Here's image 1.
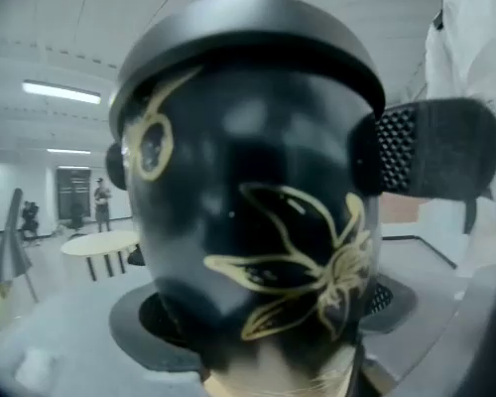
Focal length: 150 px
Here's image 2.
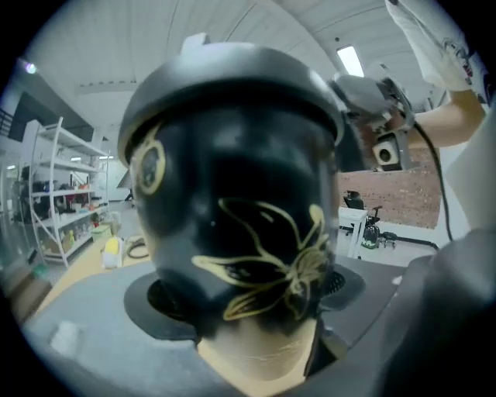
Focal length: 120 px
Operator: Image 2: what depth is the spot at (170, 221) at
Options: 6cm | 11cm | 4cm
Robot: 11cm
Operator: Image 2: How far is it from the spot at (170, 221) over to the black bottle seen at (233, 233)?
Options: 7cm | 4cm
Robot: 7cm
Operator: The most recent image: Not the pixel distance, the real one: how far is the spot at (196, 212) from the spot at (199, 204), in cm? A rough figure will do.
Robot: 1cm.
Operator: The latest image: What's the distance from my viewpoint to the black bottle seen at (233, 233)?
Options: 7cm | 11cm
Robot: 11cm
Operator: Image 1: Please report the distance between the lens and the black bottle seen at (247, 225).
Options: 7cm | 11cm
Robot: 11cm
